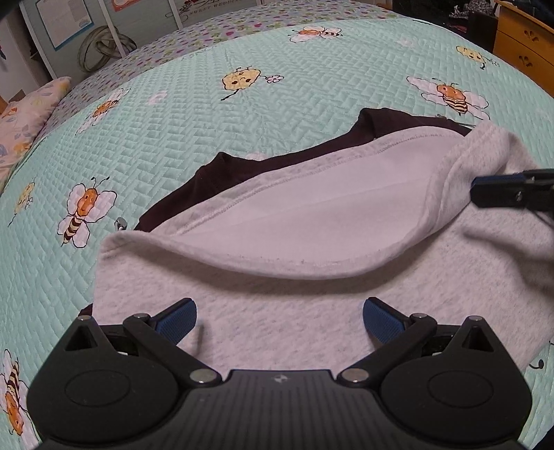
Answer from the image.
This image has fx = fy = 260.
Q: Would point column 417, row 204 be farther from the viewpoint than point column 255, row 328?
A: yes
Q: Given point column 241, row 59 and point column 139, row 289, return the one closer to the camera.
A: point column 139, row 289
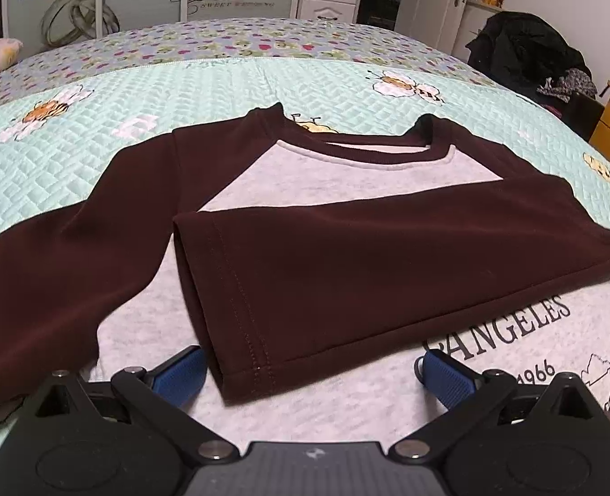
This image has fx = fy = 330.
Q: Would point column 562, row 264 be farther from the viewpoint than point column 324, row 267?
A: yes
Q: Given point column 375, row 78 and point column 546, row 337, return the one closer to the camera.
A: point column 546, row 337
